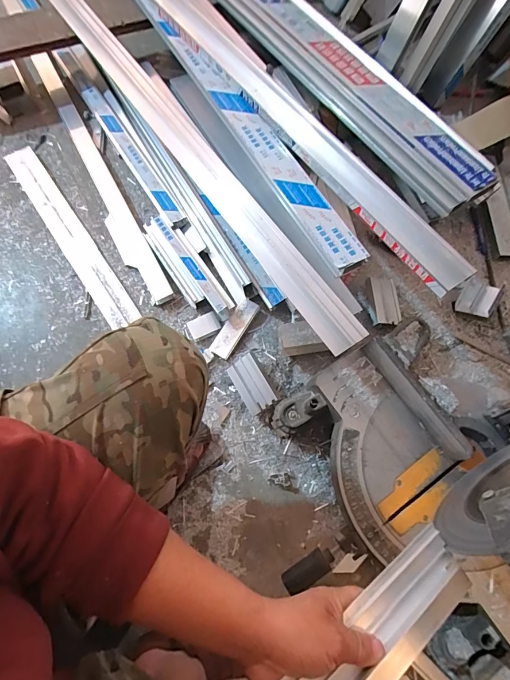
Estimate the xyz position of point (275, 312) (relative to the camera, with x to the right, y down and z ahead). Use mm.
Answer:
(46, -60, 820)

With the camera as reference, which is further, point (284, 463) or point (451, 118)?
point (451, 118)

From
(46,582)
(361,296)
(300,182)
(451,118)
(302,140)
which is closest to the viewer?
(46,582)

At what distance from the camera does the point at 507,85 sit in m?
0.956

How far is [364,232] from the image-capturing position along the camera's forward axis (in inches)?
34.26

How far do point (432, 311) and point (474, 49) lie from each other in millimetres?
611

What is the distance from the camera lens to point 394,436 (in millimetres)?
612

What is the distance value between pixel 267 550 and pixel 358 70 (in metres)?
0.958

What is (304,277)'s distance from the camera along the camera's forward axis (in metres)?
0.625

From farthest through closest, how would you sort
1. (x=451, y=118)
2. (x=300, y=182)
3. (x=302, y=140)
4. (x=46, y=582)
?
1. (x=451, y=118)
2. (x=302, y=140)
3. (x=300, y=182)
4. (x=46, y=582)

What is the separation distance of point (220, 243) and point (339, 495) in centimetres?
58.2

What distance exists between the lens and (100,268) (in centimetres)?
93.2

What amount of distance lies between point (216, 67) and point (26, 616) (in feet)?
2.916

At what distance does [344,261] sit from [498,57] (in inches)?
35.04

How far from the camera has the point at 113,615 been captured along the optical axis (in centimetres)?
29.3

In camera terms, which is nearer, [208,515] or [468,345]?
[208,515]

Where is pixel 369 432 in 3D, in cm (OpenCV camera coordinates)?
(18.8, 15.2, 61.0)

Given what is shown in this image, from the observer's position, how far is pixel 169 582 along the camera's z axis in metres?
0.296

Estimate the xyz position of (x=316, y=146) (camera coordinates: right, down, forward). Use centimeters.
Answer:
(12.3, -38.5, 74.1)

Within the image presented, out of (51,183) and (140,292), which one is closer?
(140,292)

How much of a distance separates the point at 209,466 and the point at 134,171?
2.340ft

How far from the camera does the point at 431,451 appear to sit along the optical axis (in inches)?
23.84

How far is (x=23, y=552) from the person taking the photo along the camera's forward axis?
0.278 m
